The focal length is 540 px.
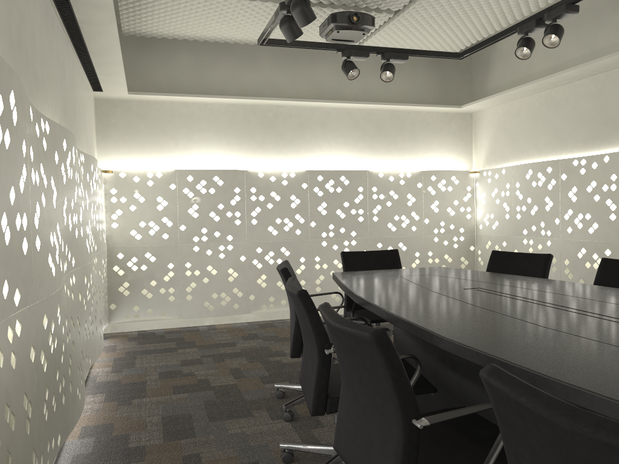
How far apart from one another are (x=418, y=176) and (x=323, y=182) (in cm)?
100

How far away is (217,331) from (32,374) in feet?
10.0

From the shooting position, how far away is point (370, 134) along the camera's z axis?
5.31m

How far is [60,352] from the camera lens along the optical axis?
2.08 metres

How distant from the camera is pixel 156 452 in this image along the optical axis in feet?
7.59

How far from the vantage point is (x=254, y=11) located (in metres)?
3.92

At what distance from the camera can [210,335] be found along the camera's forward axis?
4.50m

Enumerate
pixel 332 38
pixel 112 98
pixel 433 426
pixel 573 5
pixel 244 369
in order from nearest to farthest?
1. pixel 433 426
2. pixel 573 5
3. pixel 244 369
4. pixel 332 38
5. pixel 112 98

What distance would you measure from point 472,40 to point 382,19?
102 centimetres

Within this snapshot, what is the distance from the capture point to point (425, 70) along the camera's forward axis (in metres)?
5.47

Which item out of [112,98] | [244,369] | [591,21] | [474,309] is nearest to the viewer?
[474,309]

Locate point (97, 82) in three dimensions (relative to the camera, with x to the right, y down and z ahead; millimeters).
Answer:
(-1589, -1122, 4019)

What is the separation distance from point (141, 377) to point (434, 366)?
1.97 m

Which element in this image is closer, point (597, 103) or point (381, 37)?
point (597, 103)

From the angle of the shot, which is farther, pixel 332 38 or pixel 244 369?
pixel 332 38

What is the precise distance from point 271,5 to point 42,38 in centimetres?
192

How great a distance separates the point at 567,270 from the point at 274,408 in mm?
2891

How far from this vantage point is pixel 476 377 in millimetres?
1919

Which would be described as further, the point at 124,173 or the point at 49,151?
the point at 124,173

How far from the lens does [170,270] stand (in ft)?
15.3

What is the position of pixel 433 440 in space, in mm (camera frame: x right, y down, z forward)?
(343, 575, 1481)

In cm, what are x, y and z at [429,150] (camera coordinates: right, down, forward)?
(123, -84, 551)

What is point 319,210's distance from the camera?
519 cm
